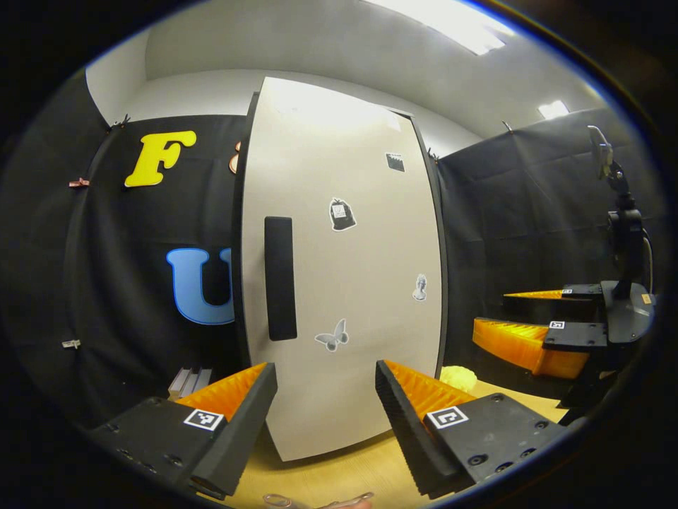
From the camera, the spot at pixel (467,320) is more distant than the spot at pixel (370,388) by 76.3 centimeters.
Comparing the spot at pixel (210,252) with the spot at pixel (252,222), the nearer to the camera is the spot at pixel (252,222).
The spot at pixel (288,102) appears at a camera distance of 36.2 centimeters.
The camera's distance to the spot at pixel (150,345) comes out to 54.4 centimeters.
